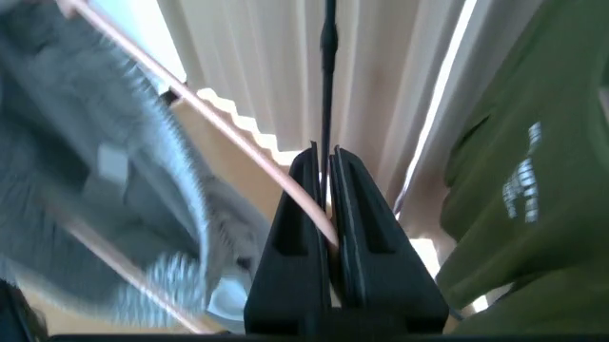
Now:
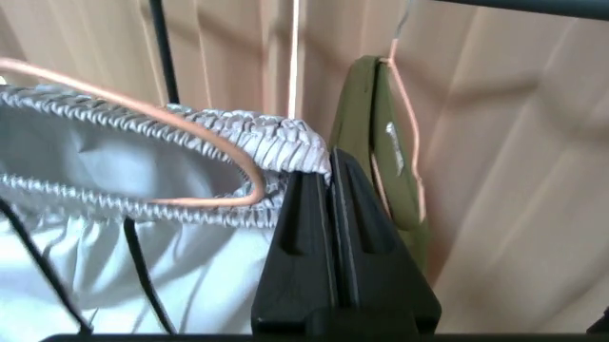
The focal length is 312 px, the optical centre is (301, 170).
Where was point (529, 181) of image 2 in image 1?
out of view
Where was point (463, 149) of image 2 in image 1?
out of view
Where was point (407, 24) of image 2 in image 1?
out of view
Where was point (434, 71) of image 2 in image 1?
out of view
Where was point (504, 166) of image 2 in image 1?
out of view
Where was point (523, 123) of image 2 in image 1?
out of view
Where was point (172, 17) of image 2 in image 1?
out of view
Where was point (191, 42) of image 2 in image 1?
out of view
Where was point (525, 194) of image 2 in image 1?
out of view
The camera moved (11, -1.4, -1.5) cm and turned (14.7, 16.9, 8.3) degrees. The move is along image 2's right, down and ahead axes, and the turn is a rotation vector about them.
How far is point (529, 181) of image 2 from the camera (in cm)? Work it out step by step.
Same point in image 1: out of view, so can't triangulate
Estimated depth: about 55.9 cm
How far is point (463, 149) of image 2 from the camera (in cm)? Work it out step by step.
Same point in image 1: out of view, so can't triangulate
Estimated depth: about 57.1 cm
